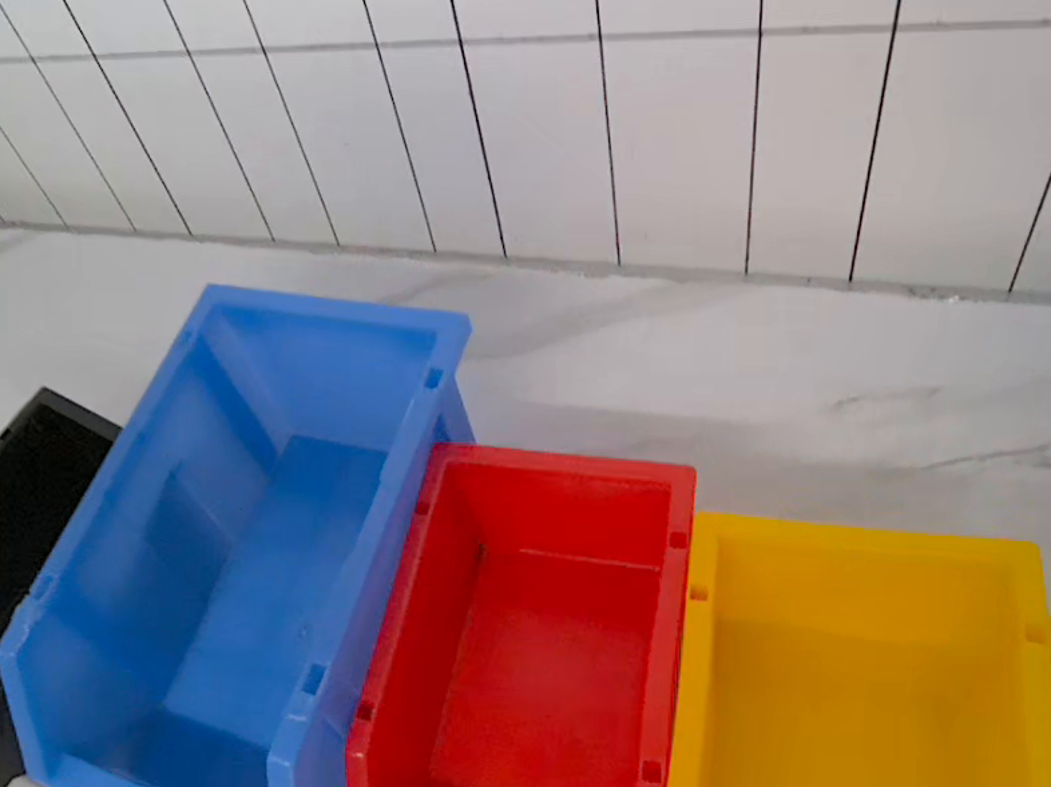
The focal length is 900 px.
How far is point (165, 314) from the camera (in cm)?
65.6
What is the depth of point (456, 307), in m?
0.574
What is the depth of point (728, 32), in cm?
43.6
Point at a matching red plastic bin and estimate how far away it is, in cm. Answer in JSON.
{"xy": [562, 464], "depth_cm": 39.9}
